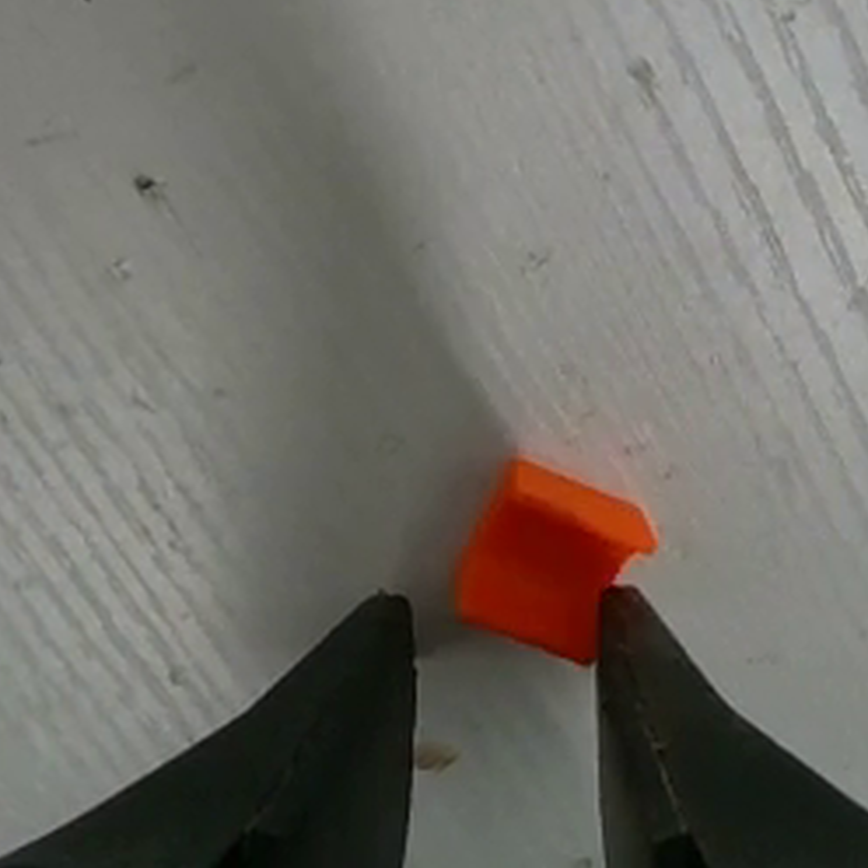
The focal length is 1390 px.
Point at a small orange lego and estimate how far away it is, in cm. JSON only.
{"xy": [551, 547], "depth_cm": 14.4}
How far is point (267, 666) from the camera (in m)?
0.15
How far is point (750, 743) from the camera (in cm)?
9.9
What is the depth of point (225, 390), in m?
0.14
